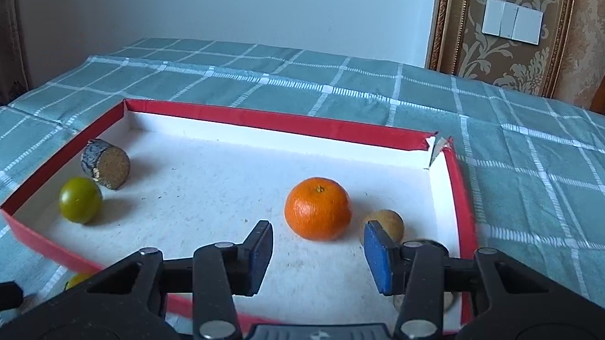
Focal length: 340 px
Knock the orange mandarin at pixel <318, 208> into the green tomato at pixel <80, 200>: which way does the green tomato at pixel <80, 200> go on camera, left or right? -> left
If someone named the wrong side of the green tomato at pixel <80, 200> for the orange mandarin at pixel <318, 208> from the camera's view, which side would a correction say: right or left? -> right
